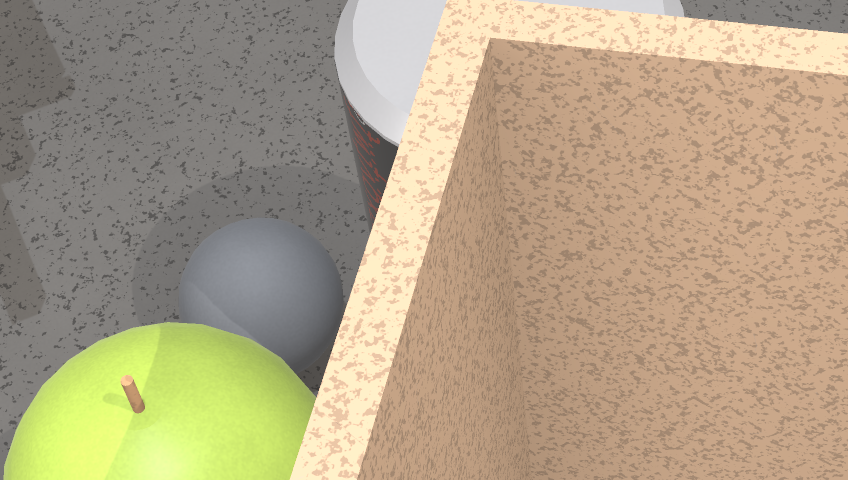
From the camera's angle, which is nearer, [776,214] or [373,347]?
[373,347]

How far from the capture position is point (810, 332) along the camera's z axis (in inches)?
10.80

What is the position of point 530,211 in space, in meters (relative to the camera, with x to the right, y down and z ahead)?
(0.017, -0.005, 0.267)

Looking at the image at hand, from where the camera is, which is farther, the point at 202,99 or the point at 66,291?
the point at 202,99

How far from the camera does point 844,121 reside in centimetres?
23.3

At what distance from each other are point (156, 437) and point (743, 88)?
0.482ft

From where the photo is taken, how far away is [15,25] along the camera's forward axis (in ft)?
1.629

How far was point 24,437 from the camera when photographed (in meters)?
0.338

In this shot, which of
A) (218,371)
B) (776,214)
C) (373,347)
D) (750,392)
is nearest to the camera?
(373,347)

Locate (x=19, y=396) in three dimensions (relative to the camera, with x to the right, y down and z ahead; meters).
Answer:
(-0.101, 0.039, 0.414)

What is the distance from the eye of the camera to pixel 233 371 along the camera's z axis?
337 millimetres

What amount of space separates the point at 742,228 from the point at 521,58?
0.047 m

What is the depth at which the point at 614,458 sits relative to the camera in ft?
1.059

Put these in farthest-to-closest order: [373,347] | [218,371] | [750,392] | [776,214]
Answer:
[218,371], [750,392], [776,214], [373,347]

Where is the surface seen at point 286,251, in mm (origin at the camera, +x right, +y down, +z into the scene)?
(-32, 3, 385)

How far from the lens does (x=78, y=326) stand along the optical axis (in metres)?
0.425

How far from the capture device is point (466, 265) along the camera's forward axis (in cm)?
24.2

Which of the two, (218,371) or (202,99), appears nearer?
(218,371)

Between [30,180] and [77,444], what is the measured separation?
14.9 cm

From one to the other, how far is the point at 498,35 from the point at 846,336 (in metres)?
0.083

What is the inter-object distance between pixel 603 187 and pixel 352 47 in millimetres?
69

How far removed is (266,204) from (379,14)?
0.142m

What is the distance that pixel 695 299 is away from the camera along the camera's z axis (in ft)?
0.902
